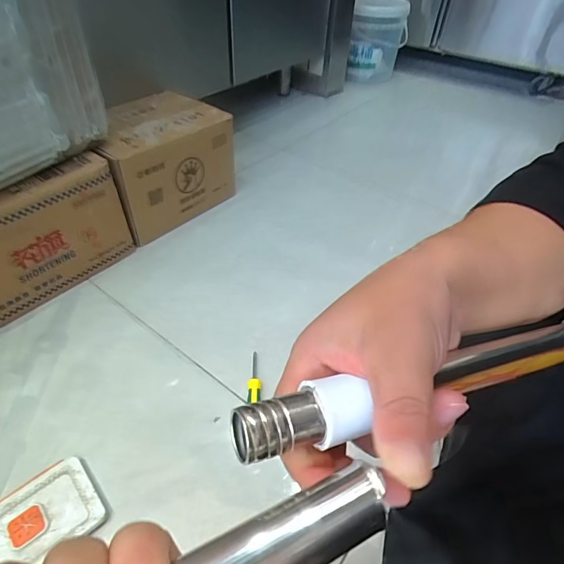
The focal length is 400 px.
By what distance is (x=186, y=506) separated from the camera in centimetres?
56.5

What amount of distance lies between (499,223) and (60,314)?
804 millimetres

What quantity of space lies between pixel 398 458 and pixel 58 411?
67.9 centimetres

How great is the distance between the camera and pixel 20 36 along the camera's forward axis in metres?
0.602

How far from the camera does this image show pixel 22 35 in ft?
1.980

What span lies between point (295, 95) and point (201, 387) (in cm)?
140.8

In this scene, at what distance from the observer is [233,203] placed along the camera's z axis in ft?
3.564

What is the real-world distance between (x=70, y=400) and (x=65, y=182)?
0.396m

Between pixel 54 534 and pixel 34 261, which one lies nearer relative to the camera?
pixel 54 534

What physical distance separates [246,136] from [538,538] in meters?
1.317

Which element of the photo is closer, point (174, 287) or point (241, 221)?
point (174, 287)

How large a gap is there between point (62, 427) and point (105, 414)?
65mm

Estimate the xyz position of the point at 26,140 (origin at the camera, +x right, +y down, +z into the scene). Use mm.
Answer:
(-428, -237, 666)

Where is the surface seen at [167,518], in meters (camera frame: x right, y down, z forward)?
(-0.160, 0.328, 0.553)

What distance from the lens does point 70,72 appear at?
2.296 ft

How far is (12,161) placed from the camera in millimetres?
664

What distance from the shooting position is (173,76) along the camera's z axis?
132.2 cm

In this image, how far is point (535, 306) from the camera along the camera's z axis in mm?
232

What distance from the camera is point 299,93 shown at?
5.602 feet

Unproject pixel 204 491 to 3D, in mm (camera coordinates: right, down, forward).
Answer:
(-113, 305, 579)

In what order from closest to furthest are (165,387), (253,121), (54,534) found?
(54,534), (165,387), (253,121)

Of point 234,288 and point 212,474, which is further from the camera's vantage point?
point 234,288

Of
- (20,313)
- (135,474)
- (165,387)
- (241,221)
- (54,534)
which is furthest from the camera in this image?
(241,221)
